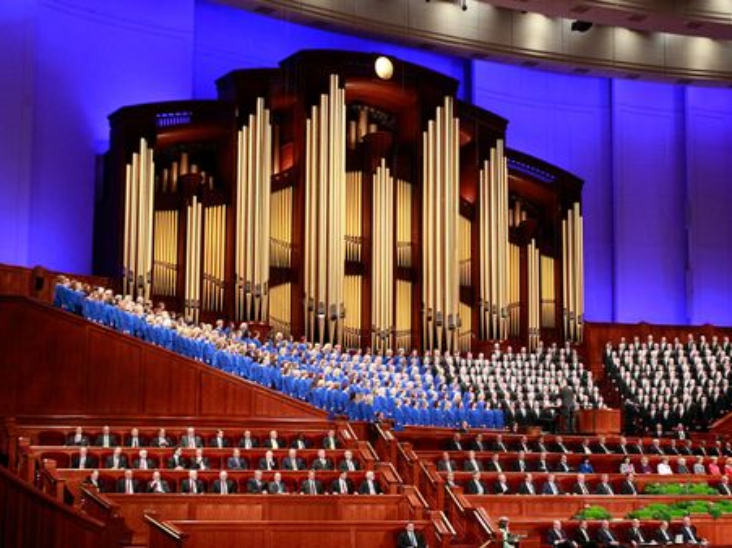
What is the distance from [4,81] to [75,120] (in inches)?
51.8

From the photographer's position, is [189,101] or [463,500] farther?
[189,101]

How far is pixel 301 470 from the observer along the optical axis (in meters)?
12.6

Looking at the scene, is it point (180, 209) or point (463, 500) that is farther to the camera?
point (180, 209)

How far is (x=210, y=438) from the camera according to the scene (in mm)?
13790

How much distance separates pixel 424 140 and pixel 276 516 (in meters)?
9.92

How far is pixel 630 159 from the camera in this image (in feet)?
78.8

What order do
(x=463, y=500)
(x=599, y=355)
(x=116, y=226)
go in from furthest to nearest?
(x=599, y=355)
(x=116, y=226)
(x=463, y=500)

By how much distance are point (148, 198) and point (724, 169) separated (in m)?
11.9

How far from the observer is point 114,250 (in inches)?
714

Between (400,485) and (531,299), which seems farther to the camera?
(531,299)

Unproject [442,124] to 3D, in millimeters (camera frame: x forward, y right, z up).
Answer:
(20598, 1241, 2441)

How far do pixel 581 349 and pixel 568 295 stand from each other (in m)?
0.95

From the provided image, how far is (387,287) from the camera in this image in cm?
1979

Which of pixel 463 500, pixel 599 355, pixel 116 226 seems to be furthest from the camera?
pixel 599 355

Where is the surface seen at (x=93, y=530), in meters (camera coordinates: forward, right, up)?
(10.50, -2.25, -2.13)

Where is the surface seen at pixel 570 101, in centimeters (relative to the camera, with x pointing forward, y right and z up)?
(2403, 388, 328)

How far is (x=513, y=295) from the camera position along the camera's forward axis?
2123 cm

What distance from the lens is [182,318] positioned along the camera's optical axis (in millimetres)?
16696

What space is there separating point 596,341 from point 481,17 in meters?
5.89

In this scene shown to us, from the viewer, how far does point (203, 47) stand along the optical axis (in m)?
20.5

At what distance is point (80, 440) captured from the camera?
1294 centimetres

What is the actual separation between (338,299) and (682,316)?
804cm
